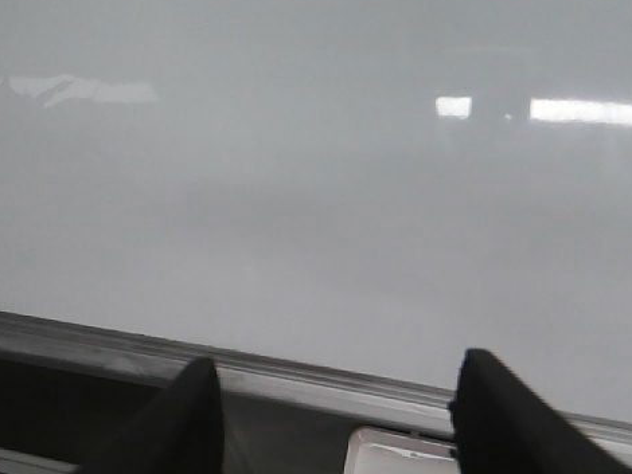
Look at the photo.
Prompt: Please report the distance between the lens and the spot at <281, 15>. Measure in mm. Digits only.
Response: 245

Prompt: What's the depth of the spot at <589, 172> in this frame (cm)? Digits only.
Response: 23.0

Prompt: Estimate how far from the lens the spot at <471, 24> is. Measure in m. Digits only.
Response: 0.228

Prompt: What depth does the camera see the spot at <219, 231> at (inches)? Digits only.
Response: 10.9

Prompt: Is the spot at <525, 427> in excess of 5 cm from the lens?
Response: yes

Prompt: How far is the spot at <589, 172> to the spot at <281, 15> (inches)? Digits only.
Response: 5.0

